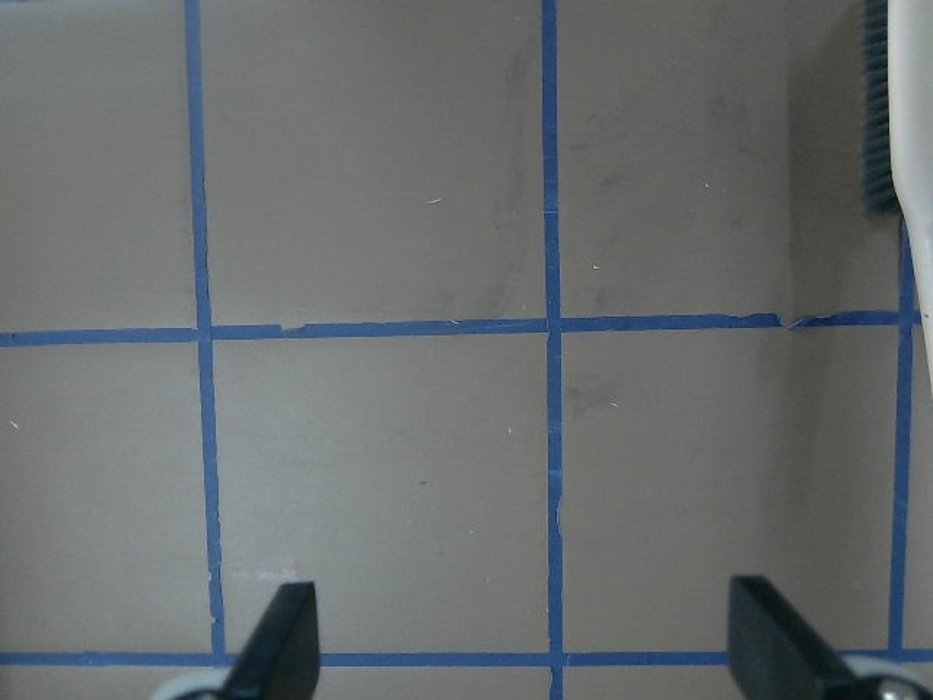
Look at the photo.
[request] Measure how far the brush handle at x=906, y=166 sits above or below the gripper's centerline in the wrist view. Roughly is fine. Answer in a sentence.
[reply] I'd say 14 centimeters up.
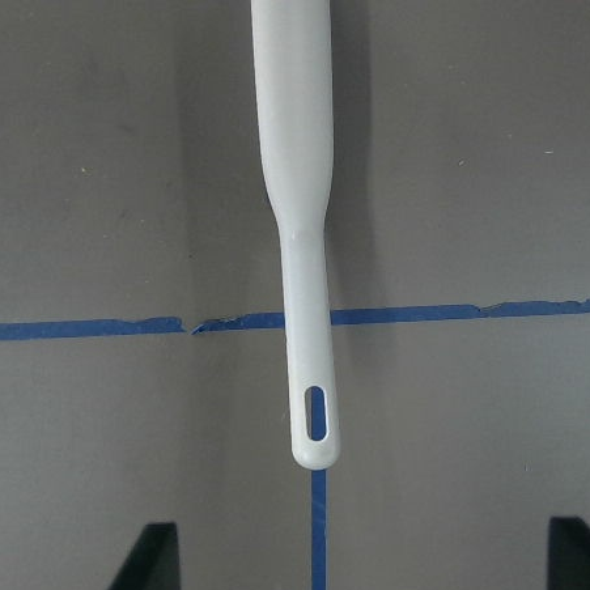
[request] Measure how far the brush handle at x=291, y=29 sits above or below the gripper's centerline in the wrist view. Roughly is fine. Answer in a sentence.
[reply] I'd say 18 centimeters up.
